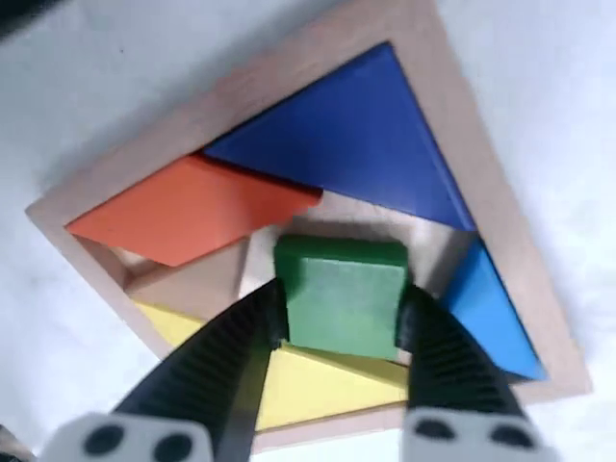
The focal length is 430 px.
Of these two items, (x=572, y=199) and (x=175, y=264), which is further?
(x=175, y=264)

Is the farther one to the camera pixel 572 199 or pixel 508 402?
pixel 572 199

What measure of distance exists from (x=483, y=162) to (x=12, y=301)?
18.1 cm

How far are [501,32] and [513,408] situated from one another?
76 mm

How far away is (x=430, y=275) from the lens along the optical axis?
12.9 centimetres

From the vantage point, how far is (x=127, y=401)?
84mm

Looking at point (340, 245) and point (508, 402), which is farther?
point (340, 245)

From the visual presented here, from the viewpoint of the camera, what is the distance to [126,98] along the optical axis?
11.5 centimetres

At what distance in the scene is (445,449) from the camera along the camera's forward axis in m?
0.071

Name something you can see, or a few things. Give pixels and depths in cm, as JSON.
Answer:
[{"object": "small light-blue triangle", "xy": [486, 308], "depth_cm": 12.4}, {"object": "wooden tray", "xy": [290, 70], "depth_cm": 9.5}, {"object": "orange parallelogram", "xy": [193, 206], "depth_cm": 12.1}, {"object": "yellow triangle", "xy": [313, 384], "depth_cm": 15.8}, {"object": "large blue triangle", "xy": [371, 144], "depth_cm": 10.1}, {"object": "green square", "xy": [342, 299], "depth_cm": 13.0}]

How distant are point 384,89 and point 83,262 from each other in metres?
0.110

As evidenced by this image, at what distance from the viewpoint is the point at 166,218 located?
0.125 meters

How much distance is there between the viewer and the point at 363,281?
12.4 cm

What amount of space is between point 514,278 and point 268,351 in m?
0.068

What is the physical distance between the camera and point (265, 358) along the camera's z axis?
0.378 ft

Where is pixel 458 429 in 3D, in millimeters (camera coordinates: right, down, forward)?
(24, 34, 75)

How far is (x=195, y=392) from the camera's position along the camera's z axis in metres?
0.086

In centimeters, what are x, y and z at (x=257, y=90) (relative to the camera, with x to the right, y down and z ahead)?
(-1.4, -3.2, 9.9)
